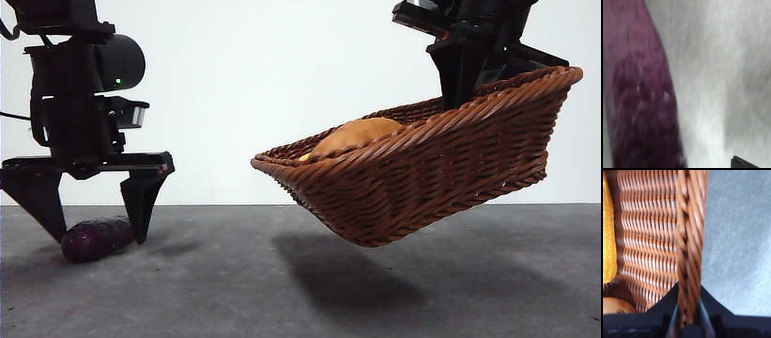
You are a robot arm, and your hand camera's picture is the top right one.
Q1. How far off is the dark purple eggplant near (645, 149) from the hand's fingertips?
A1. The fingertips are 2.3 centimetres from the dark purple eggplant near (645, 149).

